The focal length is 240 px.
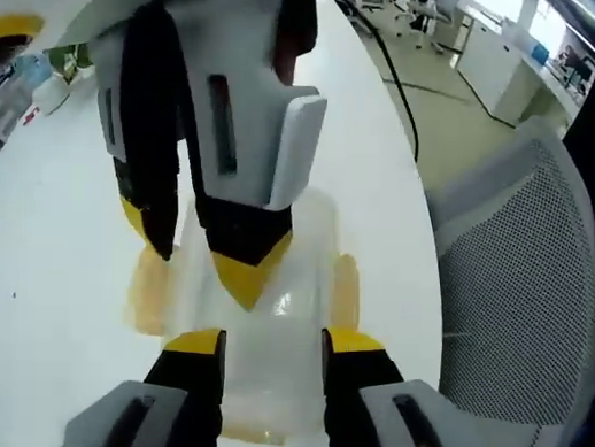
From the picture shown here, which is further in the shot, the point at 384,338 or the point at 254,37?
the point at 384,338

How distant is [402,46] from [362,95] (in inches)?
103.99

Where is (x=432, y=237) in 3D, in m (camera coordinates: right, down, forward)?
(0.151, 0.016, 0.242)

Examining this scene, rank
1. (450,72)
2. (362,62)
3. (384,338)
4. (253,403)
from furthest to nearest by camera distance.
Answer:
(450,72) → (362,62) → (384,338) → (253,403)

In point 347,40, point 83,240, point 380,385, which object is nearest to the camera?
point 380,385

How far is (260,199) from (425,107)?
77.11 inches

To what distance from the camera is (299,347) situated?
193mm

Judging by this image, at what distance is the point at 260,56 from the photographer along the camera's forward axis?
43 millimetres

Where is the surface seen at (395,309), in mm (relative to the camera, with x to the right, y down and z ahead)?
(94, 82, 209)

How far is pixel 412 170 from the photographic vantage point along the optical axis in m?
0.278

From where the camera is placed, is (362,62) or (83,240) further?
(362,62)

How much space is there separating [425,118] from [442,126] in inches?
5.91

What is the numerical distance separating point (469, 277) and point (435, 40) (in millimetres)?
3444

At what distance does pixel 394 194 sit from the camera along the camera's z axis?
261 mm

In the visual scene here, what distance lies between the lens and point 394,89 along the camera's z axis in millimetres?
1524

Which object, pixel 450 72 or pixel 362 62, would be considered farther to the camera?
pixel 450 72

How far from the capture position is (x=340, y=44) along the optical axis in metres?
0.421

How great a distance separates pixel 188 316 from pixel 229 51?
0.706 ft

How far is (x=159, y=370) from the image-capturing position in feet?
0.198

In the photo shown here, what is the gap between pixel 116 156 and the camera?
3.16 inches

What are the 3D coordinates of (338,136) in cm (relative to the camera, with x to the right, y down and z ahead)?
(5.3, -11.0, 29.3)

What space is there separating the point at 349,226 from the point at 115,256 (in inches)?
10.19

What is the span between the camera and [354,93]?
33.7 centimetres
